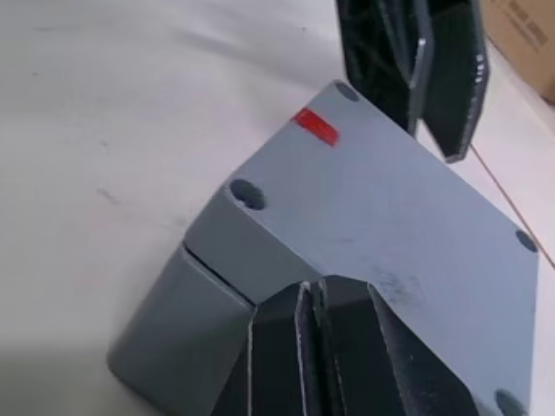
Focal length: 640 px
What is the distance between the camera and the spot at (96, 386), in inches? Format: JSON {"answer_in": 5.0}
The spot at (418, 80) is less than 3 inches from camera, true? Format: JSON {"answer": false}
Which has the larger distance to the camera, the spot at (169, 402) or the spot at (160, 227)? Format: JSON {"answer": "spot at (160, 227)"}
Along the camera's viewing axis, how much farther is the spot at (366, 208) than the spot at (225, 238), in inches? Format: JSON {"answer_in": 0.8}
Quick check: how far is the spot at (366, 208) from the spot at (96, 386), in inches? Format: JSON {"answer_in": 2.6}
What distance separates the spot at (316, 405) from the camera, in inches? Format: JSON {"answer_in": 2.8}
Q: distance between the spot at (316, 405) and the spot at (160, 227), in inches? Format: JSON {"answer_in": 4.3}
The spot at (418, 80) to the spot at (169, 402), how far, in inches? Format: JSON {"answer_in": 4.2}
